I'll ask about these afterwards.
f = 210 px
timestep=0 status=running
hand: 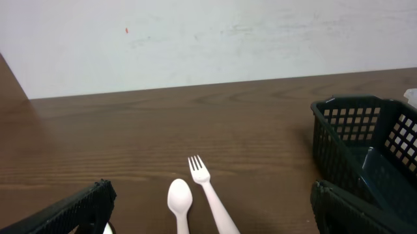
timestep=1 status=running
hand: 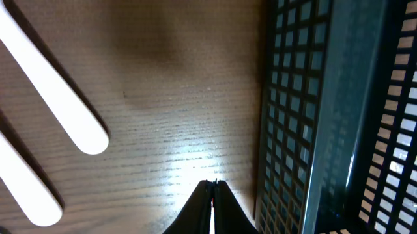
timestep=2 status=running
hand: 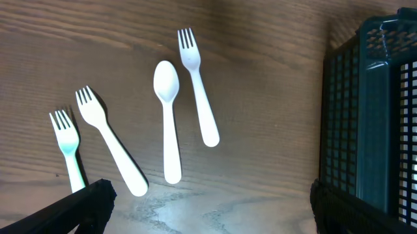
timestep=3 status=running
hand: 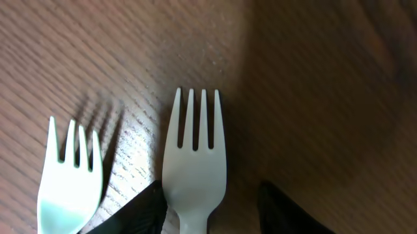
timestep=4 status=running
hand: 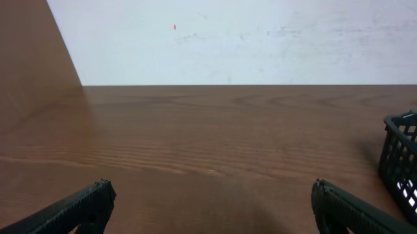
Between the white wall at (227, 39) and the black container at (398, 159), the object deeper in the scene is the white wall.
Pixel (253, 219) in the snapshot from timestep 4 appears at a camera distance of 26.0 centimetres.
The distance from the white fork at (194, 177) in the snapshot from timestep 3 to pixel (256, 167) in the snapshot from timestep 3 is 2.9 centimetres.
